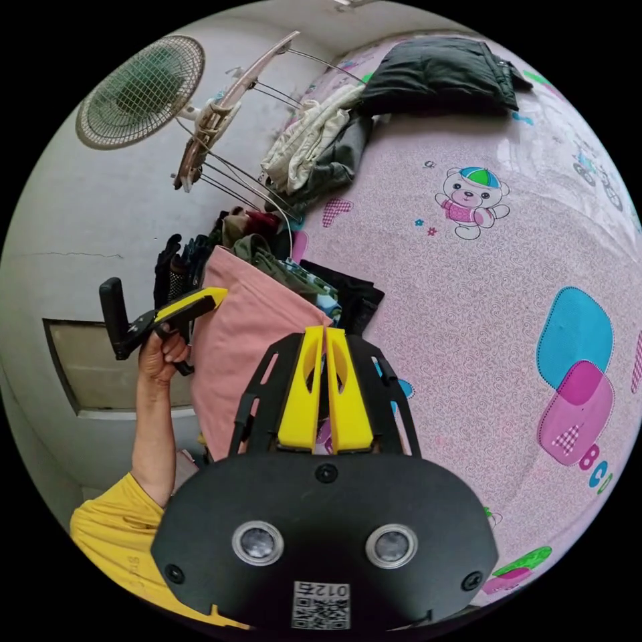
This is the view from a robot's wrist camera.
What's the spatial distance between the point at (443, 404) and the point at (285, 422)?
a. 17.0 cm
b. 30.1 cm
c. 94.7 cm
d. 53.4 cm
b
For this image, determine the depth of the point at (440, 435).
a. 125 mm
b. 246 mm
b
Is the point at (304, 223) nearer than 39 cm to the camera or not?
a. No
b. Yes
a
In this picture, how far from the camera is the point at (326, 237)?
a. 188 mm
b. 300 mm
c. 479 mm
c
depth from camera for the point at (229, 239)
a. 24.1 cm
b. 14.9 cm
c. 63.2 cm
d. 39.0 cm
c
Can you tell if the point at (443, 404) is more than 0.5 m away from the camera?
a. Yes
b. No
b
